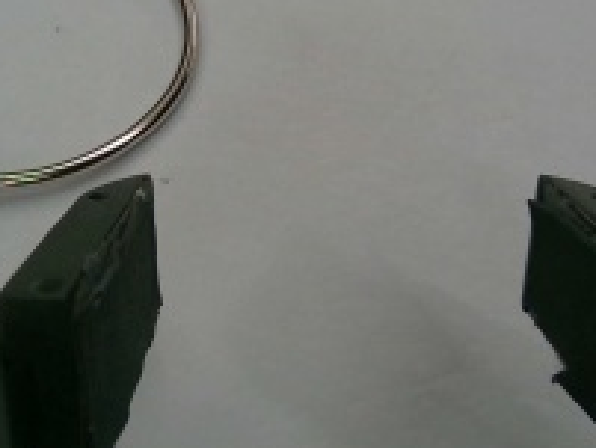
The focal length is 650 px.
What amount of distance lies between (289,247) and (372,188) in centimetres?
2.3

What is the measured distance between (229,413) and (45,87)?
87mm

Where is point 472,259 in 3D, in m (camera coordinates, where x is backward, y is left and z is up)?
(-0.134, -0.036, -0.007)

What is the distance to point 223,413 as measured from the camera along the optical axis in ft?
0.393

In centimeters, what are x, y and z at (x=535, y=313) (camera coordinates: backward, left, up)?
(-9.2, -3.3, -1.2)

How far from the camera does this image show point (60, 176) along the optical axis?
0.453 feet

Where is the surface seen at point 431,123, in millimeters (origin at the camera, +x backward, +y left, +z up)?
(-147, -31, 23)

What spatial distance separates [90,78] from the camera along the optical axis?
0.151m

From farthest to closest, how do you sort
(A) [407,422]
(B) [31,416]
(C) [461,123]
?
1. (C) [461,123]
2. (A) [407,422]
3. (B) [31,416]

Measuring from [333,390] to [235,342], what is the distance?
20 millimetres

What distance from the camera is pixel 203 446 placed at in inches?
4.63

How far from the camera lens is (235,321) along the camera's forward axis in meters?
0.127

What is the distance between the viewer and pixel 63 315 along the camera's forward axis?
0.064 meters

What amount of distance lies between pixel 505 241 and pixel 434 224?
0.049 feet

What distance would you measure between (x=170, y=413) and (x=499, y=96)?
0.331 ft

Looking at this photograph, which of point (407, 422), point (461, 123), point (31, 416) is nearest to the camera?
point (31, 416)

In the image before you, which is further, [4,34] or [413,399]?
[4,34]

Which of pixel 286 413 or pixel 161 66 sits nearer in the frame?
pixel 286 413

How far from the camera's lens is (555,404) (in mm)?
122

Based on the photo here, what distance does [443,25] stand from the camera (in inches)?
6.30

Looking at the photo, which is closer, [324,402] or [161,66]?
[324,402]

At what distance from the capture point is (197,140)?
0.144m
